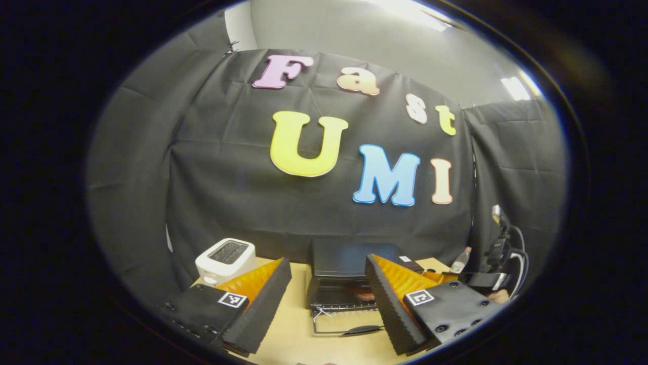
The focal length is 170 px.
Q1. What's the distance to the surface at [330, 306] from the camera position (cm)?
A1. It's roughly 37.4 cm from the lens.

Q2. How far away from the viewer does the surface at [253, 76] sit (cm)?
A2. Its depth is about 63.9 cm.

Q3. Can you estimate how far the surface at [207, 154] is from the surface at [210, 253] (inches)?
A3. Straight line: 19.6 in.

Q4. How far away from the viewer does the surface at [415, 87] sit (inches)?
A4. Around 32.0 in.

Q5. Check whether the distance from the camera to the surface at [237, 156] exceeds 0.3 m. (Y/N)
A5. Y

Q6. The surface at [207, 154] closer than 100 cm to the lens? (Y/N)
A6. Y

